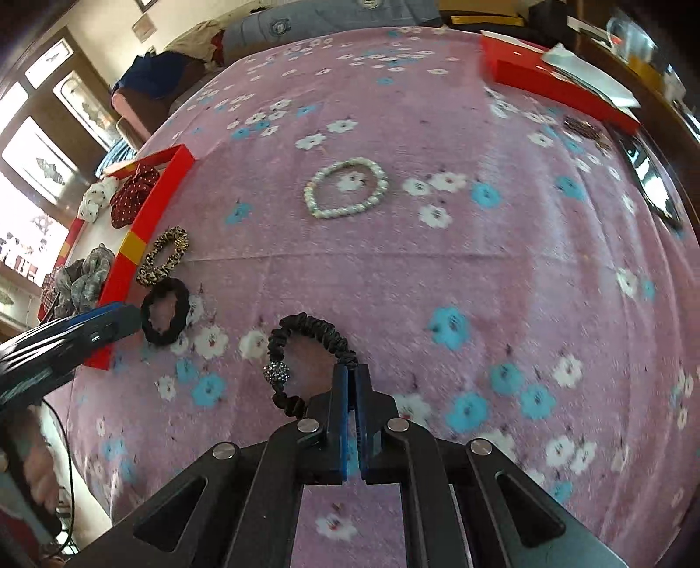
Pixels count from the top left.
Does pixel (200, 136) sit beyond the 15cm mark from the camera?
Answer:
Yes.
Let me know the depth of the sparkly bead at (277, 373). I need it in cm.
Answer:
13.7cm.
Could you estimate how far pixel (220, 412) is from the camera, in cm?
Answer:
14.1cm.
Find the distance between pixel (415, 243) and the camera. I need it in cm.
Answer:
15.4cm.
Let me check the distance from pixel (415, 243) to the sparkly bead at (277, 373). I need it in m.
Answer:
0.108m.
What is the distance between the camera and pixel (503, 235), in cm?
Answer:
14.4cm.
